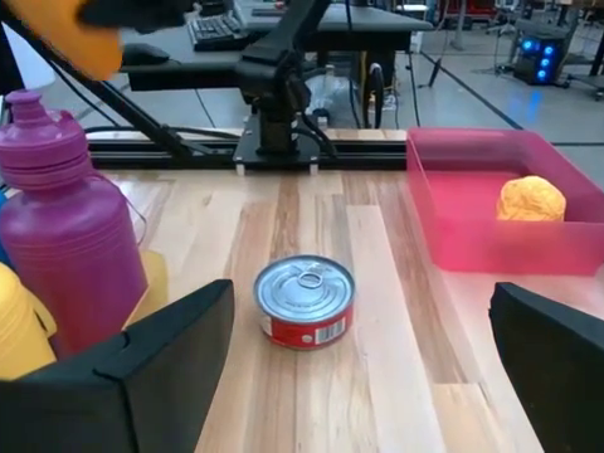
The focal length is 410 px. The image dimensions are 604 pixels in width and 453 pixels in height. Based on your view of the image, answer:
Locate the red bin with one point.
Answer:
[512,215]

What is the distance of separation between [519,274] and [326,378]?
0.757 ft

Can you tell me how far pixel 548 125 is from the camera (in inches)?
128.74

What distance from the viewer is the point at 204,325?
87 mm

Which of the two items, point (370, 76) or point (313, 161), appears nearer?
point (313, 161)

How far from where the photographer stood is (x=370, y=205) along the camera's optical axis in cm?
52.7

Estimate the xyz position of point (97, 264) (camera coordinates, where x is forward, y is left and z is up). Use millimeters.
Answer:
(262, 128, -24)

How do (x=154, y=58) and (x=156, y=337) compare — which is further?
(x=154, y=58)

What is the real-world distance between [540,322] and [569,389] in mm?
13

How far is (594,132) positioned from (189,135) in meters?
3.503

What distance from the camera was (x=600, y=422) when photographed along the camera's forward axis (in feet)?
0.218

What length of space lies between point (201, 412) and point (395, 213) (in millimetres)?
445

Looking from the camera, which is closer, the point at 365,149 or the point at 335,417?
the point at 335,417

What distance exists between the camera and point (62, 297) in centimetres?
26.3

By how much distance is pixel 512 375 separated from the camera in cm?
9.2

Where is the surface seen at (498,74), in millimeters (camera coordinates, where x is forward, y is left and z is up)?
(4624, -2297, 1768)

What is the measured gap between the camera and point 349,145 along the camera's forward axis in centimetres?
64.9

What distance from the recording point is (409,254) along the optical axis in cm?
43.5
